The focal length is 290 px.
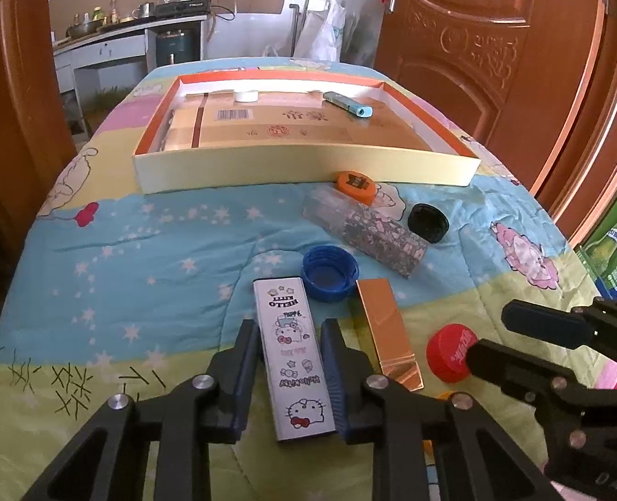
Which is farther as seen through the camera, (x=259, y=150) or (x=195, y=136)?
(x=195, y=136)

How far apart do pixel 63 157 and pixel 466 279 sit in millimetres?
364

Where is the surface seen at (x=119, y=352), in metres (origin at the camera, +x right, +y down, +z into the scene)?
(-0.088, 0.048, 0.106)

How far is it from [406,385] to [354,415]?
0.150 feet

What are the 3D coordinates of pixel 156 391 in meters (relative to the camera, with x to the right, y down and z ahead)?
(-0.065, 0.061, 0.099)

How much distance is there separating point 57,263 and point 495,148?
0.81 metres

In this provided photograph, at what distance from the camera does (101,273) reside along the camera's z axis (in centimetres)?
13.1

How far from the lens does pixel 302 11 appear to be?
4.884 feet

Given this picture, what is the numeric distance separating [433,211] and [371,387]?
15.6 cm

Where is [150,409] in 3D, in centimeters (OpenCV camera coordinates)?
(-4.6, 4.7, 6.4)

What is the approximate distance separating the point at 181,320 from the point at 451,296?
0.15m

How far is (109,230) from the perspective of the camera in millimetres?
152

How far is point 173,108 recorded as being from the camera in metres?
0.27

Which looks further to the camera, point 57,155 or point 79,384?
point 57,155

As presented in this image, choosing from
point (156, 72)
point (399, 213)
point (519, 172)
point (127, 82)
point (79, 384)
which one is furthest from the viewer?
point (127, 82)

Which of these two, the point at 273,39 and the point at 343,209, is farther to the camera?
the point at 273,39

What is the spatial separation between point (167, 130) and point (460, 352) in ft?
0.97

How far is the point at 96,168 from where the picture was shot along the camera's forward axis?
19.2cm

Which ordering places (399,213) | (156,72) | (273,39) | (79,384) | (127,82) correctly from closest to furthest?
(79,384), (399,213), (156,72), (127,82), (273,39)

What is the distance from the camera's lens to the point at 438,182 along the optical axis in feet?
0.79

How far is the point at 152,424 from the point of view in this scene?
0.06m

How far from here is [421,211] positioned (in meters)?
0.19

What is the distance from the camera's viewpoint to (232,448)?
3.58 inches
